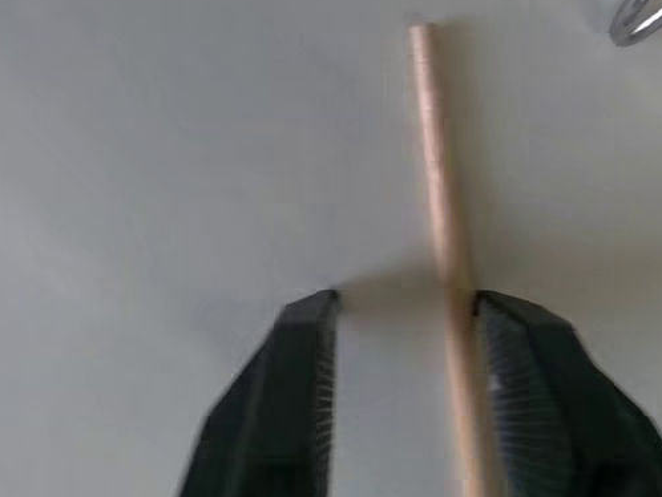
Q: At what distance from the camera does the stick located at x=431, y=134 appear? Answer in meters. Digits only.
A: 0.101
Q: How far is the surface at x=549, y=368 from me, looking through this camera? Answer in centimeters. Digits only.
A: 7.1
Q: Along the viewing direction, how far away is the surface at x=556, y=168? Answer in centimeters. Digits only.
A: 10.2
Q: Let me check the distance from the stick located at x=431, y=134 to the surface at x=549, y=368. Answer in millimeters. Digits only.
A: 51
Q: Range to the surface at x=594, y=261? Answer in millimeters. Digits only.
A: 103
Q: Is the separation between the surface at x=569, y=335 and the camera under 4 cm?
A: no
